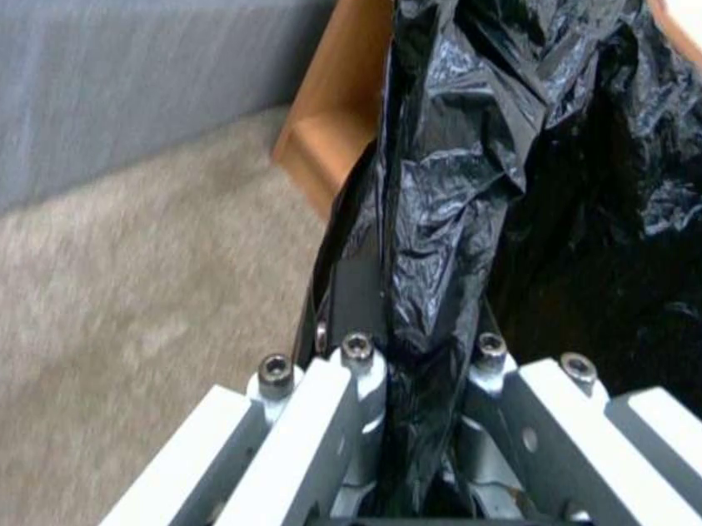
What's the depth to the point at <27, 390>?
The depth is 13.7 inches.
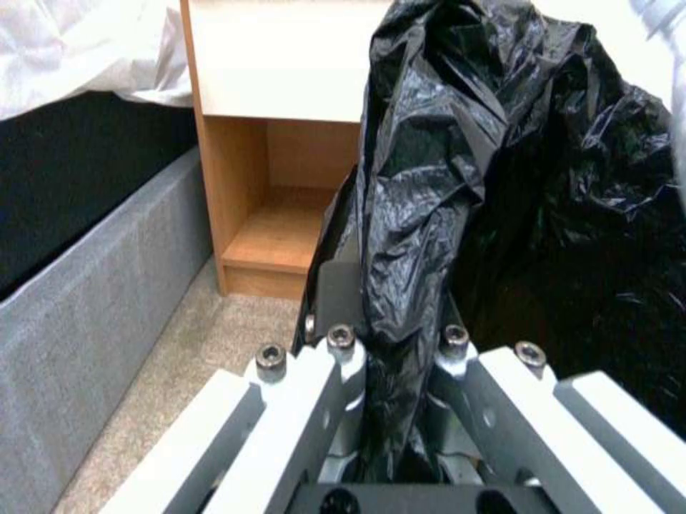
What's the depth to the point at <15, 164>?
The depth is 14.8 inches.
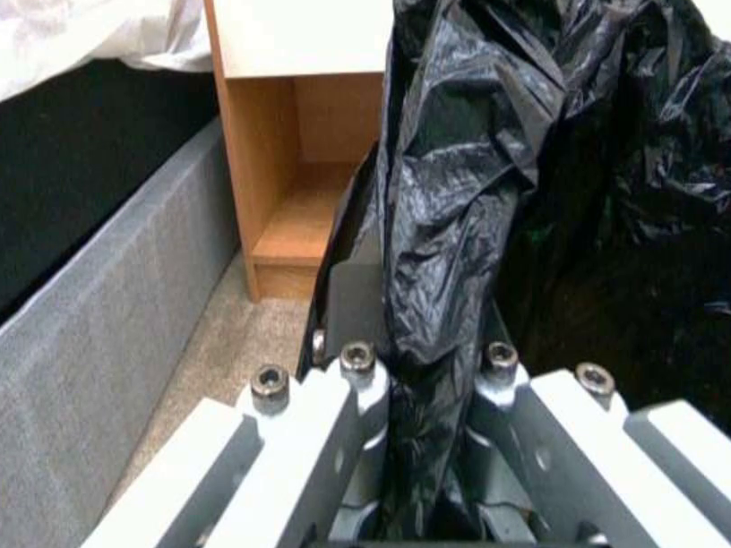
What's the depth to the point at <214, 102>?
The depth is 29.6 inches.
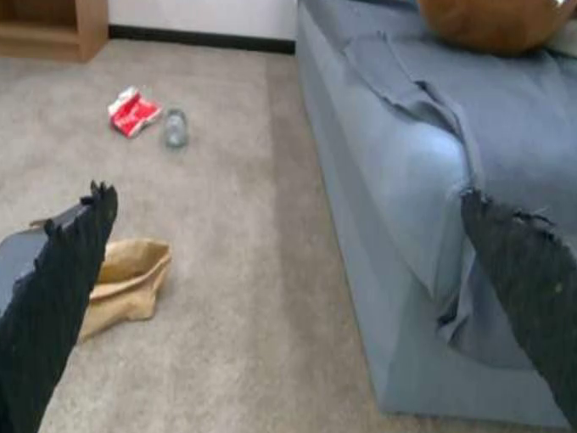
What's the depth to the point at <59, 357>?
The depth is 3.3 inches.
